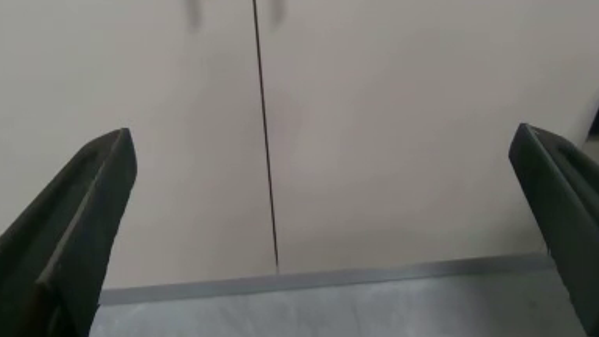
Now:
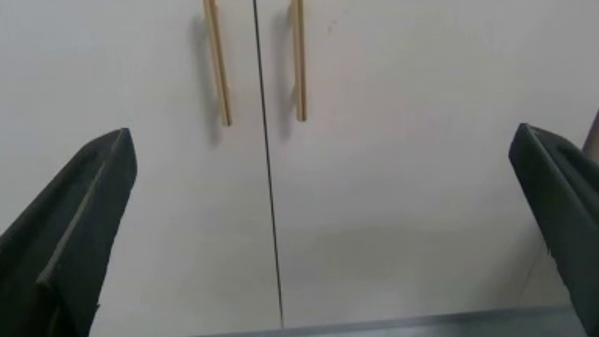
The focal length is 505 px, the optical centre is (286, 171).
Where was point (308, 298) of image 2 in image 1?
[306, 241]
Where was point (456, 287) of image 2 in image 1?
[473, 228]
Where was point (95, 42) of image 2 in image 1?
out of view
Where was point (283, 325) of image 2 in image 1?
[278, 271]
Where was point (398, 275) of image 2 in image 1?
[409, 211]
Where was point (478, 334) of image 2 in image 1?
[496, 287]
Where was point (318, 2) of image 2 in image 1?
out of view
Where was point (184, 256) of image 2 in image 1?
[165, 184]
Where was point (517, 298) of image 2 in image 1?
[541, 243]
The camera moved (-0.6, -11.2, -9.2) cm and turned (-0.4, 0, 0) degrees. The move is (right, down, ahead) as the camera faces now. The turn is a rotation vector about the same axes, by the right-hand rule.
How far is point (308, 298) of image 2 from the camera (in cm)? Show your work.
Match in image 1: (306, 241)
Lens distortion: small
Corrected for the turn = (306, 241) rotated by (0.4, 0, 0) degrees = (306, 237)
Shift in y = 237 − 298 = -61 px
Pixels from centre = 237 − 171 = 66 px
Depth = (focal length × move down − pixels from centre × move ahead) / shift = (505 × (-11.2) − 66 × (-9.2)) / (-61) = (-5656 − (-607.2)) / (-61) = -5048.8 / (-61) = 82.8 cm
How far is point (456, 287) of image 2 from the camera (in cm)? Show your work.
Match in image 1: (473, 228)
Lens distortion: small
Corrected for the turn = (473, 228) rotated by (0.4, 0, 0) degrees = (473, 224)
Shift in y = 224 − 287 = -63 px
Pixels from centre = 224 − 171 = 53 px
Depth = (focal length × move down − pixels from centre × move ahead) / shift = (505 × (-11.2) − 53 × (-9.2)) / (-63) = (-5656 − (-487.6)) / (-63) = -5168.4 / (-63) = 82.0 cm
